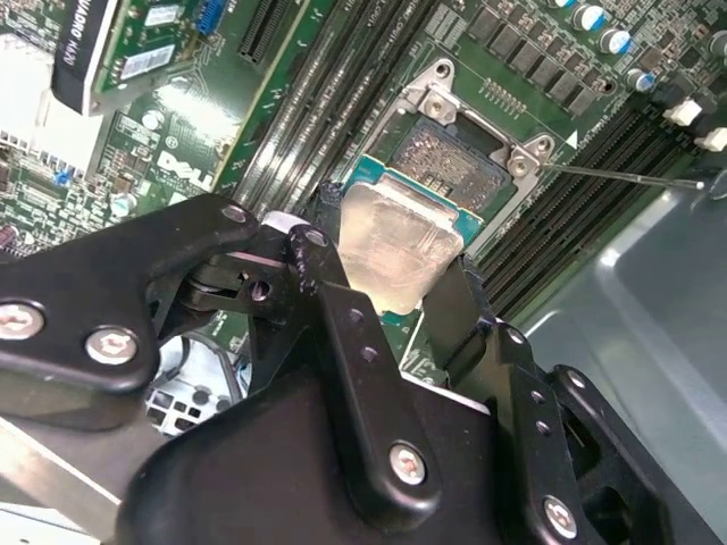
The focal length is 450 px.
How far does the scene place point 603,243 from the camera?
22.3 cm

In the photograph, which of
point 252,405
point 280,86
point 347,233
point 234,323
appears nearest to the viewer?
point 252,405

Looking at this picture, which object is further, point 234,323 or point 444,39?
point 234,323

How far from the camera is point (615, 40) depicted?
0.548ft

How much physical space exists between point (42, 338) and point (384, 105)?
0.160m

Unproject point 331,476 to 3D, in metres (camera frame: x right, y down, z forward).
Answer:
(-0.004, 0.029, 0.062)

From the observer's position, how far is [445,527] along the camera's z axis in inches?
2.52

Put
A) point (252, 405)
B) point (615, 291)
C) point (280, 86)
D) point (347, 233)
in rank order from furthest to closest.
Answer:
point (615, 291) → point (280, 86) → point (347, 233) → point (252, 405)

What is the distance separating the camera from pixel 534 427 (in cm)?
8.5

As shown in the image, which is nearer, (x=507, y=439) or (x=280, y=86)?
(x=507, y=439)

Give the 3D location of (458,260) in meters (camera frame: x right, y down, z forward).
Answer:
(0.032, -0.003, 0.147)

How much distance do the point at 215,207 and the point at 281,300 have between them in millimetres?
26

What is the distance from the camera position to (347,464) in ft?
0.206

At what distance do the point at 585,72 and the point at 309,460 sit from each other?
7.32 inches

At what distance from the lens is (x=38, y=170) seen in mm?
205

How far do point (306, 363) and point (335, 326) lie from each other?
10 mm

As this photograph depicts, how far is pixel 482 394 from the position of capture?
0.338ft

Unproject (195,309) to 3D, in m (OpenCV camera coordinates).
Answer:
(-0.036, 0.009, 0.099)

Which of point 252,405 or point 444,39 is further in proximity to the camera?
point 444,39

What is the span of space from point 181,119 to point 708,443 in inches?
9.12

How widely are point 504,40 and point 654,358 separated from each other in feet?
0.451

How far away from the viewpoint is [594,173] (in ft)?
0.661

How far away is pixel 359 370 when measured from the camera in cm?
7.4
